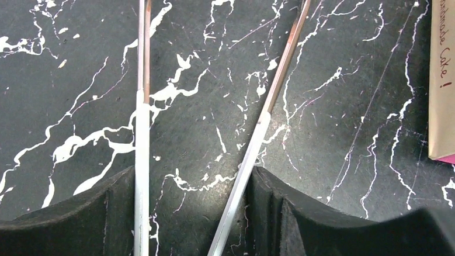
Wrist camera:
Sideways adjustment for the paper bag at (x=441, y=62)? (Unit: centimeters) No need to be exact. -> 16 right
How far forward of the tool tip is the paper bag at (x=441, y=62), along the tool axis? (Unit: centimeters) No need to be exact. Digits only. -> 6
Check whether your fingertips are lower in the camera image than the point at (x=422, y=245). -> no
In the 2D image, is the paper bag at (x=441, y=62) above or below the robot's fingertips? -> above
